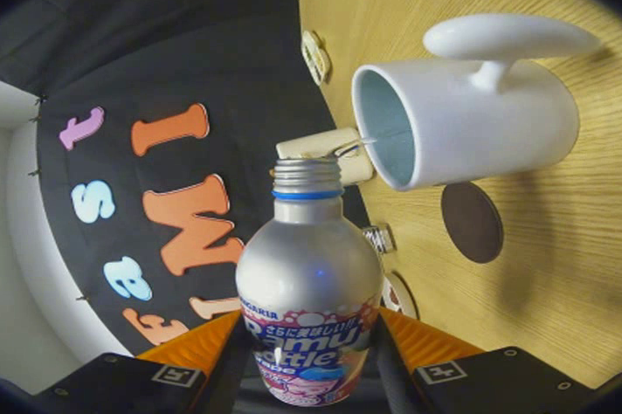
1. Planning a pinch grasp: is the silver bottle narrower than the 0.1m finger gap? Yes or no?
yes
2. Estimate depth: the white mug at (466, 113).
0.072m
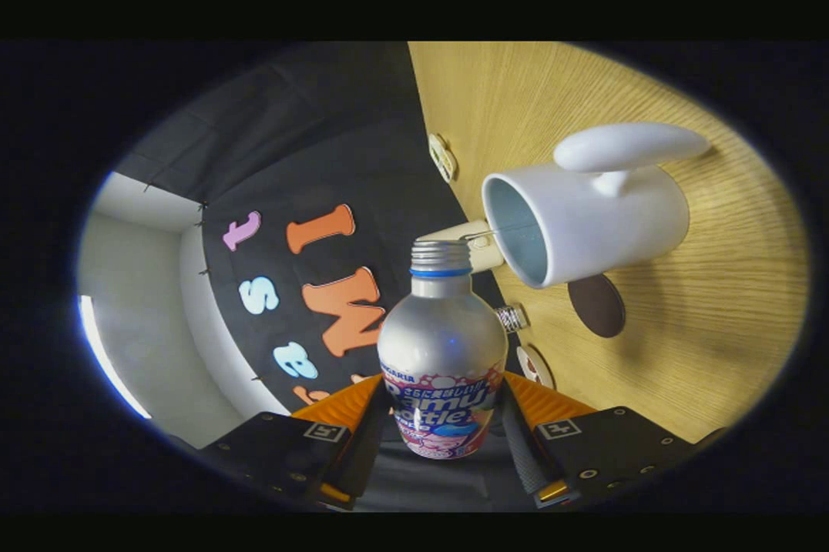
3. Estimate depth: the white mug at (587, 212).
0.066m
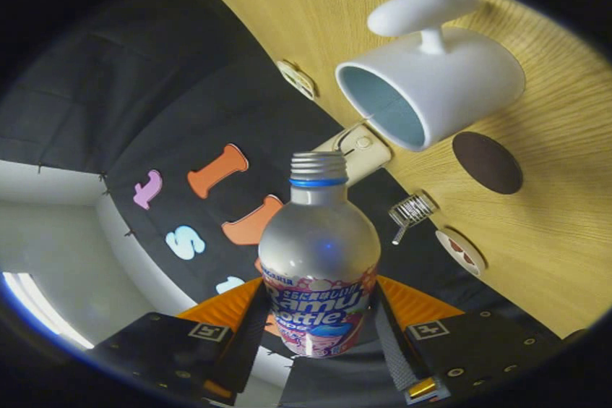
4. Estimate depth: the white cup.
0.065m
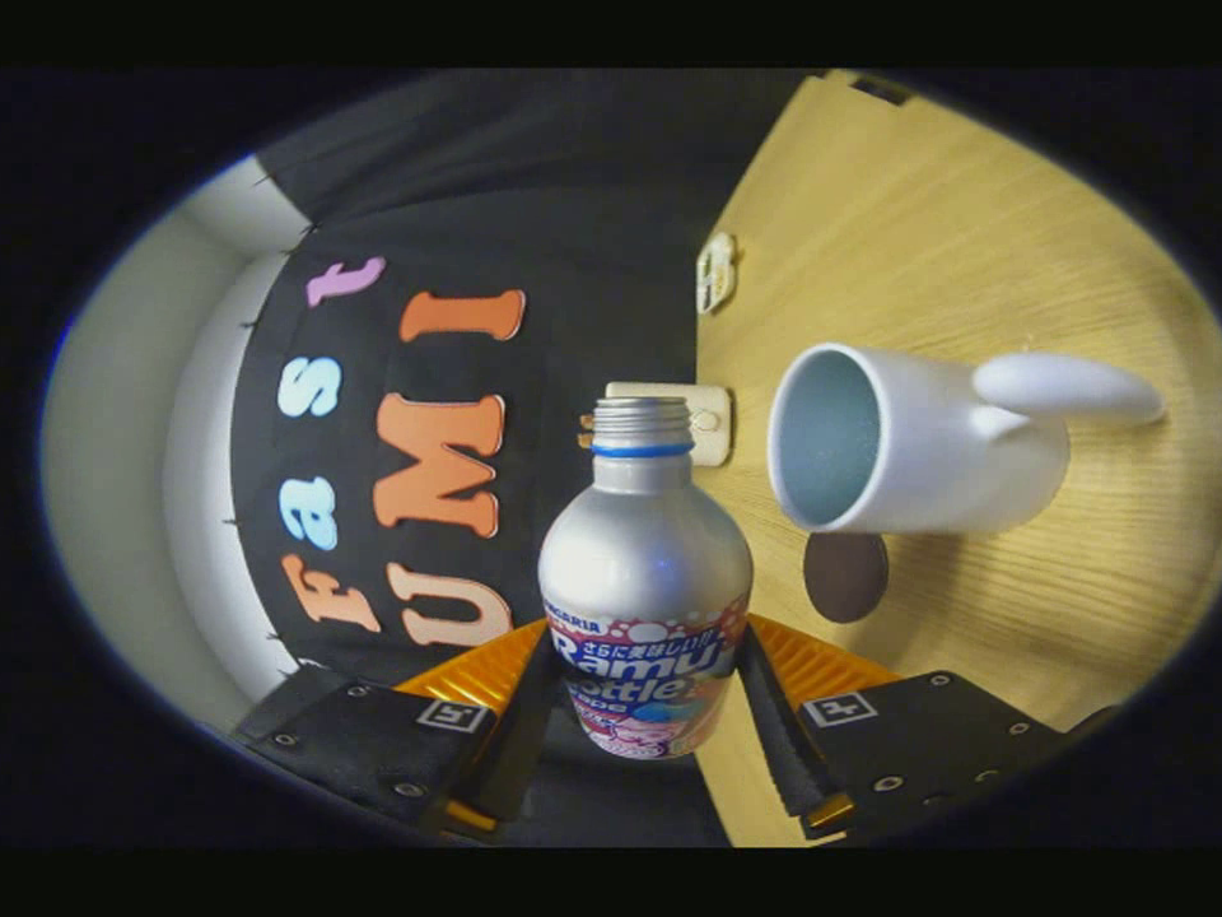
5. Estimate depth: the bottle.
0.099m
